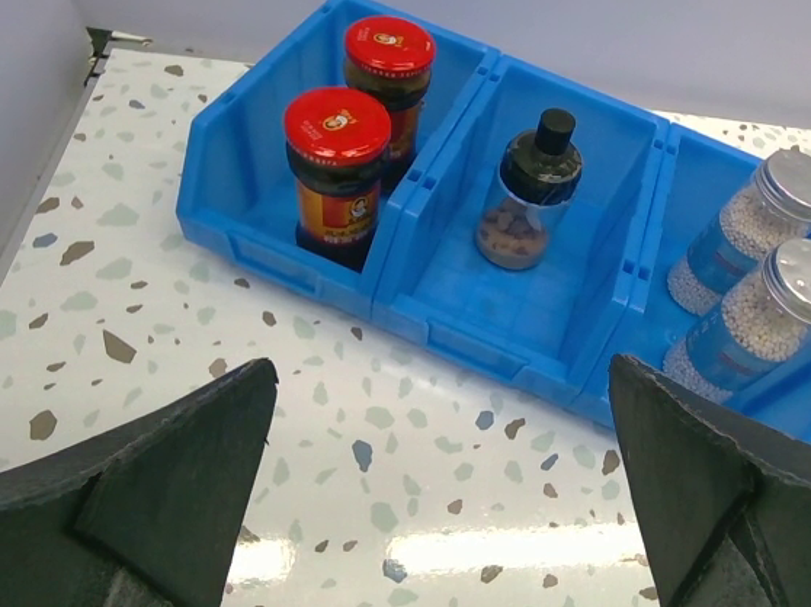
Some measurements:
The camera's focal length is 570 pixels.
[INFO] gap fingertips the bin at pixel (480, 340) (mm): 236
